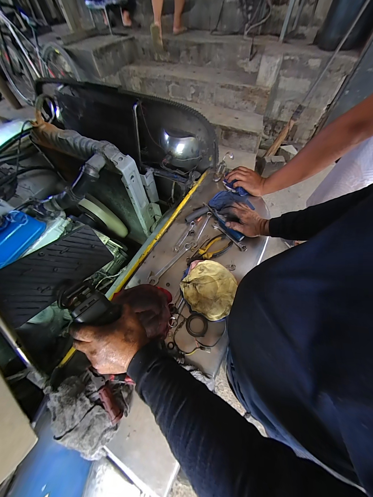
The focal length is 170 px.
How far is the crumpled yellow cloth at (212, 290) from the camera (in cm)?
46.2
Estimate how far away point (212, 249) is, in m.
0.501
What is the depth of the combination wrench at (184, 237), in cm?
55.2
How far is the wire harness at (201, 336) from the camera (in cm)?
41.5
